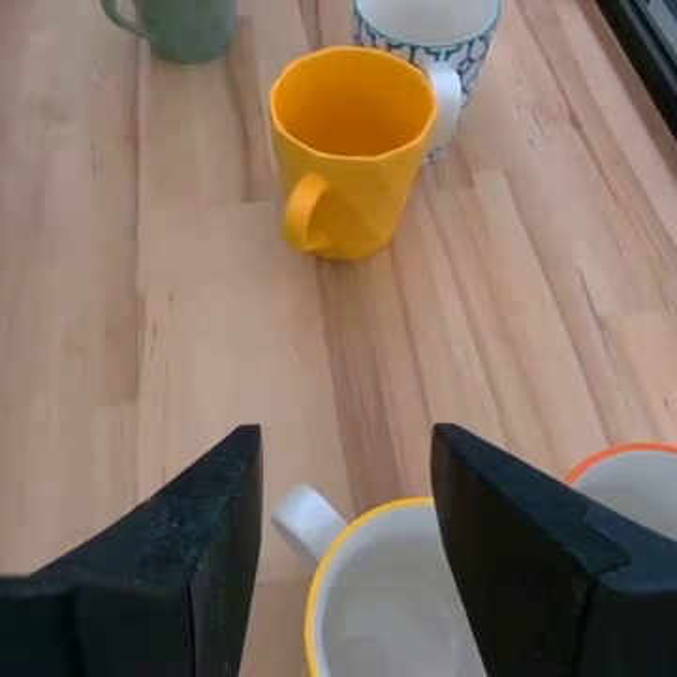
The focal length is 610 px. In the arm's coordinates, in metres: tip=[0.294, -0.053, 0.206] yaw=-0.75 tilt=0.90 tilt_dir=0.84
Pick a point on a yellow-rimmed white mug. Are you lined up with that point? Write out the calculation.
Yellow-rimmed white mug: at (386, 621)
Going straight down, the gripper lands at: (339, 567)
Gap right in the image ≈ 0.022 m
Gap up in the image ≈ -0.008 m
Image right, in the arm's axes = (cos(yaw), sin(yaw)) = (cos(-0.75), sin(-0.75)) = (0.732, -0.682)
Image up, in the arm's axes = (-sin(yaw), cos(yaw)) = (0.682, 0.732)
Move = gap right × image right + gap up × image up = 0.022 × (0.732, -0.682) + (-0.008) × (0.682, 0.732) = (0.011, -0.021) m
New position = tip + move = (0.294, -0.053) + (0.011, -0.021) = (0.305, -0.074) m
Length of the move = √(0.011² + (-0.021)²) = 0.024 m
Lined up (within 0.02 m)? 0.024 ≥ 0.02, so no
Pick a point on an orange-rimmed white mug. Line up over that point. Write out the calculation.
Orange-rimmed white mug: at (653, 480)
Going straight down, the gripper lands at: (339, 567)
Gap right in the image ≈ 0.119 m
Gap up in the image ≈ 0.033 m
Image right, in the arm's axes = (cos(yaw), sin(yaw)) = (cos(-0.75), sin(-0.75)) = (0.732, -0.682)
Image up, in the arm's axes = (-sin(yaw), cos(yaw)) = (0.682, 0.732)
Move = gap right × image right + gap up × image up = 0.119 × (0.732, -0.682) + 0.033 × (0.682, 0.732) = (0.110, -0.057) m
New position = tip + move = (0.294, -0.053) + (0.110, -0.057) = (0.404, -0.110) m
Length of the move = √(0.110² + (-0.057)²) = 0.124 m
Already lined up (within 0.02 m)? 0.124 ≥ 0.02, so no
